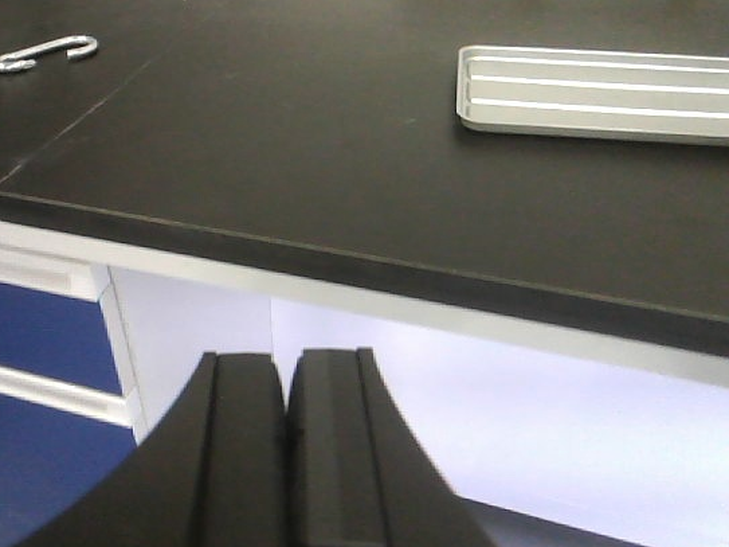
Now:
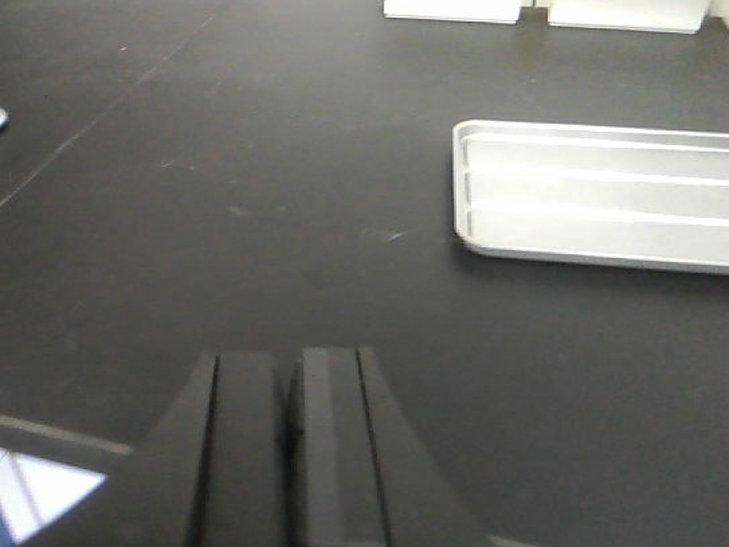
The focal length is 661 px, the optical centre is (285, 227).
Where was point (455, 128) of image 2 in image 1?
[460, 51]
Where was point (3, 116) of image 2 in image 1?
[95, 43]
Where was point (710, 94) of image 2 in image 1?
[676, 32]
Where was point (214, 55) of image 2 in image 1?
[261, 4]
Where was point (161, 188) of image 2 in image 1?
[227, 91]
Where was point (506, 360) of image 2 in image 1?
[488, 189]
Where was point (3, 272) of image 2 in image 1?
[114, 139]
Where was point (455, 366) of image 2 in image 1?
[451, 192]
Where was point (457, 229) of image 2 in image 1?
[458, 112]
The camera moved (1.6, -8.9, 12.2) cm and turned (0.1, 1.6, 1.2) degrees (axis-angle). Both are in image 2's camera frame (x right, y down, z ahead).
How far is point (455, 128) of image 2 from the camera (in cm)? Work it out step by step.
Match in image 1: (460, 51)
Lens distortion: small
Without the rotation = (460, 51) rotated by (-0.1, -1.6, -1.2) degrees = (437, 50)
Shift in y = 50 - 128 = -78 px
Pixels from centre = 50 - 227 = -177 px
Depth = (focal length × move down - pixels from centre × move ahead) / shift = (661 × (-8.9) - (-177) × 12.2) / (-78) = (-5882.9 - (-2159.4)) / (-78) = -3723.5 / (-78) = 47.7 cm
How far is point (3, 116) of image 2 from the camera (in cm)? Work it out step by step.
Match in image 1: (95, 43)
Lens distortion: small
Without the rotation = (95, 43) rotated by (-0.1, -1.6, -1.2) degrees = (71, 47)
Shift in y = 47 - 116 = -69 px
Pixels from centre = 47 - 227 = -180 px
Depth = (focal length × move down - pixels from centre × move ahead) / shift = (661 × (-8.9) - (-180) × 12.2) / (-69) = (-5882.9 - (-2196)) / (-69) = -3686.9 / (-69) = 53.4 cm
